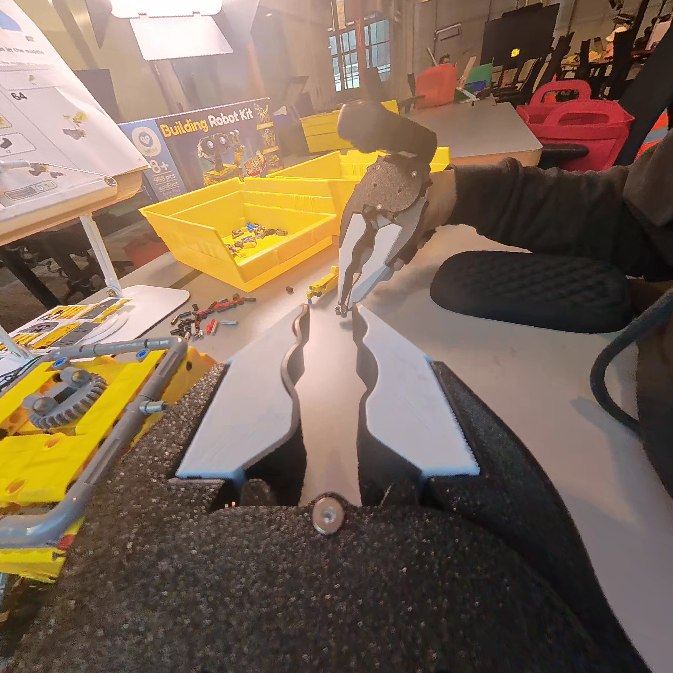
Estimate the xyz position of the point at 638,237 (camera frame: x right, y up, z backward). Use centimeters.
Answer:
(30.6, 10.0, -28.6)

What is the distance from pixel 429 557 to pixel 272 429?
0.141 ft

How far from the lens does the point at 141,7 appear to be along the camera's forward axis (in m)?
0.51

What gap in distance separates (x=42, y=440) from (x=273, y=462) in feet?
0.36

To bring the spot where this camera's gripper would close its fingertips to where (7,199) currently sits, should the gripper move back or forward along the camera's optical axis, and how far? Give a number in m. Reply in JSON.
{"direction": "forward", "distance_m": 0.125}

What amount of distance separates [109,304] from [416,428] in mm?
521

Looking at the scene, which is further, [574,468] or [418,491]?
[574,468]

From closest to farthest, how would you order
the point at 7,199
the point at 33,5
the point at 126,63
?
the point at 7,199 → the point at 33,5 → the point at 126,63

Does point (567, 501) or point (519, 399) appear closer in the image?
point (567, 501)

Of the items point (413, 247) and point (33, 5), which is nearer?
point (413, 247)

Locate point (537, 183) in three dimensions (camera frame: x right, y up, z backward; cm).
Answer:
(21.8, 16.7, -30.7)

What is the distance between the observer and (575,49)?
3894 mm

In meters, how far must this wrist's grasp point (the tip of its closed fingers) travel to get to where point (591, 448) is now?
0.19

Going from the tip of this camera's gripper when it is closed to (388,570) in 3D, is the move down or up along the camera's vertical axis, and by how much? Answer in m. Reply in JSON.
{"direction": "down", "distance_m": 0.052}

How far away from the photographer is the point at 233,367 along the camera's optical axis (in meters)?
0.09

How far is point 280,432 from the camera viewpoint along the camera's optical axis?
7.2 cm

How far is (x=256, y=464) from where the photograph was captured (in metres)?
0.07

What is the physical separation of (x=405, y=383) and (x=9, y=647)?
0.722 ft

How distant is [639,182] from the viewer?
0.27 metres

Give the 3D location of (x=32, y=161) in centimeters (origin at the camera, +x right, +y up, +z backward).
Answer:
(-32.4, 18.7, -30.1)

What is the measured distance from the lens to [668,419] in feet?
0.62

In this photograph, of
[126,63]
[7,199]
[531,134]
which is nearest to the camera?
[7,199]

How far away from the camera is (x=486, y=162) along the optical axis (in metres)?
0.59

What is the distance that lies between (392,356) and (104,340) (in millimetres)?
425

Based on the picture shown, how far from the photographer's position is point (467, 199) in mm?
325

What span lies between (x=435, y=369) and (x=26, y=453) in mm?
154

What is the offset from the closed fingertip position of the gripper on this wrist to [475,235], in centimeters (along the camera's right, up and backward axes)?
(22.1, 14.5, -29.5)
